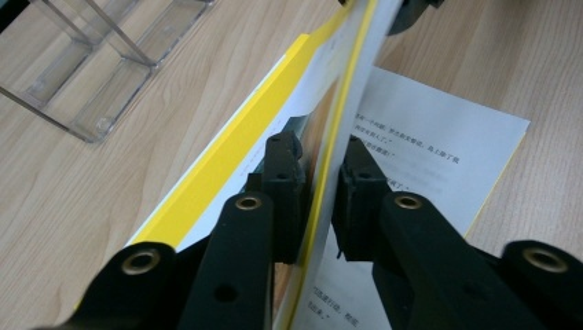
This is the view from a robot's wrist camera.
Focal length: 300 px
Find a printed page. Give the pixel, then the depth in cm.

425,138, 16.6 centimetres

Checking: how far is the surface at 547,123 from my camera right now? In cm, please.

15.2 centimetres

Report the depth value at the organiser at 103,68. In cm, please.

27.9 centimetres

